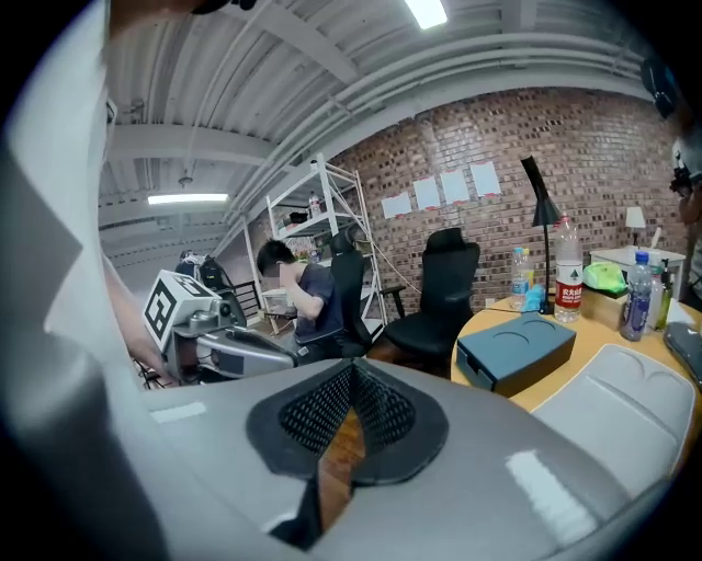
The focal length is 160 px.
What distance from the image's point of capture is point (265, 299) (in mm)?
2689

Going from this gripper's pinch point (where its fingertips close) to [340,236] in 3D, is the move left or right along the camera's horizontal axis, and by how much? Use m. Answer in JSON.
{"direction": "left", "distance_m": 0.082}

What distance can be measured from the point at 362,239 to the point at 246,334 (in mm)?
1825

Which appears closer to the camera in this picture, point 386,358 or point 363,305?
point 386,358

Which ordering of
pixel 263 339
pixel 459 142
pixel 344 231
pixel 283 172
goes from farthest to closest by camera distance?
pixel 283 172, pixel 459 142, pixel 344 231, pixel 263 339

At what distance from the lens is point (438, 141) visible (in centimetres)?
125.0

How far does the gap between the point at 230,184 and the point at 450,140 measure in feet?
12.098

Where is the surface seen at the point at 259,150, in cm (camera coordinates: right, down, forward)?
(-131.4, -176.1, 179.3)

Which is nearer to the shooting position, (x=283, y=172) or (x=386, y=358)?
(x=386, y=358)

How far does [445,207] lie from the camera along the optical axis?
1399 millimetres

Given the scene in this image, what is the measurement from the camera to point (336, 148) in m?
1.887

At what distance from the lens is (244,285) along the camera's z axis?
3605 millimetres

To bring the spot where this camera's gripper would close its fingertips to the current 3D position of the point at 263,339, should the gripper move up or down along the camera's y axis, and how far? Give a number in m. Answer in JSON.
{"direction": "down", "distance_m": 0.022}

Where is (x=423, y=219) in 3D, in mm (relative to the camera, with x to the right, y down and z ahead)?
(704, -577, 1548)

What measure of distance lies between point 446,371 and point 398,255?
4.004ft

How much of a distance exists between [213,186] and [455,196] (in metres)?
4.013

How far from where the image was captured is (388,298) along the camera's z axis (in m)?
2.006

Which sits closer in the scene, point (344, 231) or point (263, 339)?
point (263, 339)

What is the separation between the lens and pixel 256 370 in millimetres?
133

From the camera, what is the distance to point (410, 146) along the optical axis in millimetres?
1405

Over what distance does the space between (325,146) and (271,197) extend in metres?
1.568

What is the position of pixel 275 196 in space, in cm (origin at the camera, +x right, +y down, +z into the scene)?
(-148.5, -153.2, 281.3)

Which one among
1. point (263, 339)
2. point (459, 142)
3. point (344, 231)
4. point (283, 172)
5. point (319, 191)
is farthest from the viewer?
point (283, 172)

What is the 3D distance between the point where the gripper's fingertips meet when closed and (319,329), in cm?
88.6

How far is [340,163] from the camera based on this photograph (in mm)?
1919

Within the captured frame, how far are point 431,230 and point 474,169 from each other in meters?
0.719

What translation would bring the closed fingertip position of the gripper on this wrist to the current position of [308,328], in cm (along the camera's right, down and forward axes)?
(-26.6, 25.9, 85.7)
